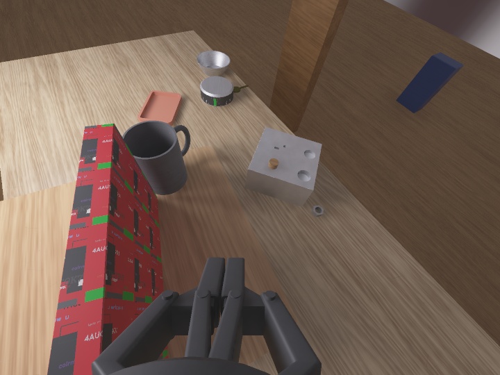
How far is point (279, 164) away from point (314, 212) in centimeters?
11.5
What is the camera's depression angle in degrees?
58
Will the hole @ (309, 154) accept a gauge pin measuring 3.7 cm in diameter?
No
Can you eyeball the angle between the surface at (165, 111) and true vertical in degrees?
90
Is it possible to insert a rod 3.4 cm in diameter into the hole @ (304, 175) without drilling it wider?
No
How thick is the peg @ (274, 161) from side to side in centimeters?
1.7
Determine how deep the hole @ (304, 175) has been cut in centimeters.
1.0
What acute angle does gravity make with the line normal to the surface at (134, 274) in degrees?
90
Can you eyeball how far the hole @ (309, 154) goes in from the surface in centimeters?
0.7
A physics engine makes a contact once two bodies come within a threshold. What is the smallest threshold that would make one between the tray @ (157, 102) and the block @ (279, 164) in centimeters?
21.3
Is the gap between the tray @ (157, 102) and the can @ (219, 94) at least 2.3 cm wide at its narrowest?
Yes
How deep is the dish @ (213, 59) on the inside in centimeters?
3.2
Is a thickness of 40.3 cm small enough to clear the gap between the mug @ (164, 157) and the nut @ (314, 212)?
No
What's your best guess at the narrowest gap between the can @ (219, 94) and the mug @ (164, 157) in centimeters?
16.1
